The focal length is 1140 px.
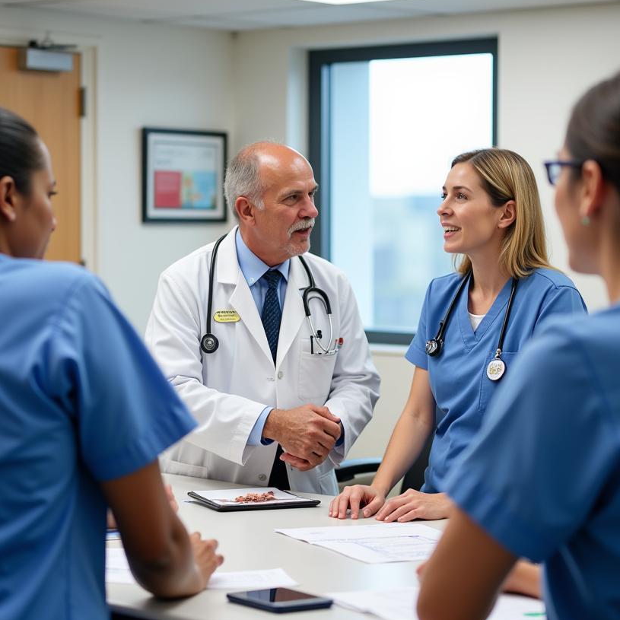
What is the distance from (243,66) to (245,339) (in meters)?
3.41

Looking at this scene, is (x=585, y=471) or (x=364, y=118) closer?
(x=585, y=471)

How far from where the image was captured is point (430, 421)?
285 cm

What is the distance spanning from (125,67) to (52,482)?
440 cm

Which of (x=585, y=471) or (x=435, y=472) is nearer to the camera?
(x=585, y=471)

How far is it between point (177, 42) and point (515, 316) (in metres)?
3.62

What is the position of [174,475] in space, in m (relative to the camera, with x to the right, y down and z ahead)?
(-0.34, 0.41, 2.84)

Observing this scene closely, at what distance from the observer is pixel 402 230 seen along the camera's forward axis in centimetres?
576

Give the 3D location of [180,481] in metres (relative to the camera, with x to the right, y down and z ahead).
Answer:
(-0.31, 0.41, 2.75)

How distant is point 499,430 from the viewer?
51.1 inches

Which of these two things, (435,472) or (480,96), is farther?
(480,96)

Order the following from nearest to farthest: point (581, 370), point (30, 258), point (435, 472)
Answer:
point (581, 370) → point (30, 258) → point (435, 472)

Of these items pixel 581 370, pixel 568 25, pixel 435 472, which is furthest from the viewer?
pixel 568 25

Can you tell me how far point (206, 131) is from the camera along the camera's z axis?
233 inches

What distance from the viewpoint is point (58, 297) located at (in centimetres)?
142

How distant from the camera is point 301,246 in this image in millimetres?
3033

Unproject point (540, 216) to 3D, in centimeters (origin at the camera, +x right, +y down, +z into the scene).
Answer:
(55, -22, 274)

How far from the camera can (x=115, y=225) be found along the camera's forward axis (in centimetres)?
554

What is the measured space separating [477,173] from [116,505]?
5.11 ft

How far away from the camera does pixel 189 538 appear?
1738mm

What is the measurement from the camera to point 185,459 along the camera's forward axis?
293 cm

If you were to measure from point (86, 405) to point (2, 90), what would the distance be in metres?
3.95

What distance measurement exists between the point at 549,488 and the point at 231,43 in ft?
16.7
